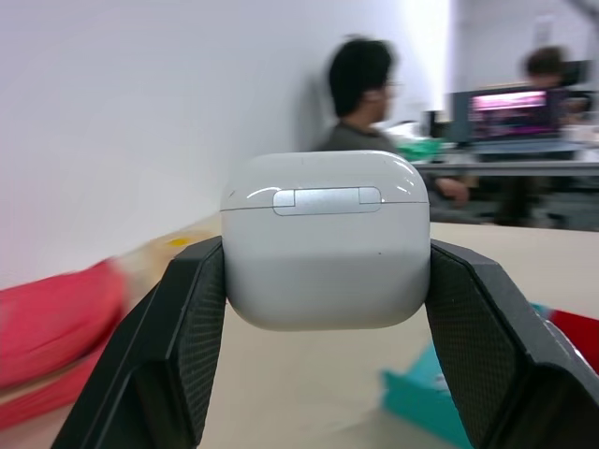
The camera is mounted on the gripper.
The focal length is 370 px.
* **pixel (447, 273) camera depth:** 8.4 centimetres
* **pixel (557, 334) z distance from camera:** 6.1 centimetres
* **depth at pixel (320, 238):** 8.9 centimetres
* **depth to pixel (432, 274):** 9.2 centimetres
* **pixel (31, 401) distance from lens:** 27.3 centimetres
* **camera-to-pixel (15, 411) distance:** 26.7 centimetres
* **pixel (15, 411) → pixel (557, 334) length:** 34.3 centimetres
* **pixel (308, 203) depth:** 8.9 centimetres
